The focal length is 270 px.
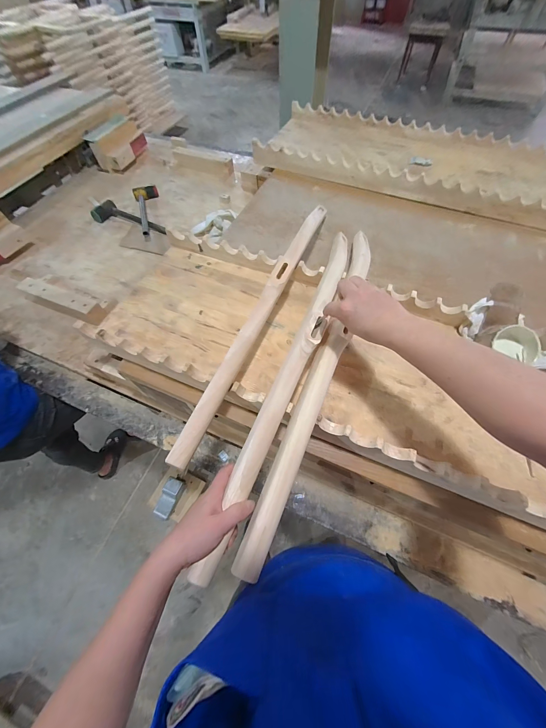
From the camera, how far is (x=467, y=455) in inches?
17.48

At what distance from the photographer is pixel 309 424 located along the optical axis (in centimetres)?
41.2

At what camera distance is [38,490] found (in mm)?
1292

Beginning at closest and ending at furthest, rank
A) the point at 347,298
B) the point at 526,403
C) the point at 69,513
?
1. the point at 526,403
2. the point at 347,298
3. the point at 69,513

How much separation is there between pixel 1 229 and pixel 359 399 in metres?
1.292

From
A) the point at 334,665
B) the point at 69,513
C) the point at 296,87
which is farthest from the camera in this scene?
the point at 296,87

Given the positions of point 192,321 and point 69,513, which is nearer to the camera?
point 192,321

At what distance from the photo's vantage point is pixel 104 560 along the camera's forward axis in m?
1.152

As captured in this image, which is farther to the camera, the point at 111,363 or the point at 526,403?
the point at 111,363

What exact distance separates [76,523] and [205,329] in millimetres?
1277

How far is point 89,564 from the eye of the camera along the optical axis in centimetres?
113.7

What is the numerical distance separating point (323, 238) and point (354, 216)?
0.482 ft

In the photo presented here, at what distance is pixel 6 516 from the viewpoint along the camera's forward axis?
1.234 m

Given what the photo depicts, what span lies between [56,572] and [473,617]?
5.463ft

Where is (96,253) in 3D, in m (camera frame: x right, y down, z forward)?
(-0.640, -0.400, 0.973)

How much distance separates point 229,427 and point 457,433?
0.446 meters

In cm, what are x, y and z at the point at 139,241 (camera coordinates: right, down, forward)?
(-49.1, -44.8, 98.4)

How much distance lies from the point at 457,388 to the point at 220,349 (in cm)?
41.0

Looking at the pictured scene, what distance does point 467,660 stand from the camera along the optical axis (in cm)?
18.6

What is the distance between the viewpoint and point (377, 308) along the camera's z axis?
0.366 m

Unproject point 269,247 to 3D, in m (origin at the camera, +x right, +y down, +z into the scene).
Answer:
(-0.009, -0.317, 0.728)

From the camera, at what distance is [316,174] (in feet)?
2.874

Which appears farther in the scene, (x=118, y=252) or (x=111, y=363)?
(x=118, y=252)
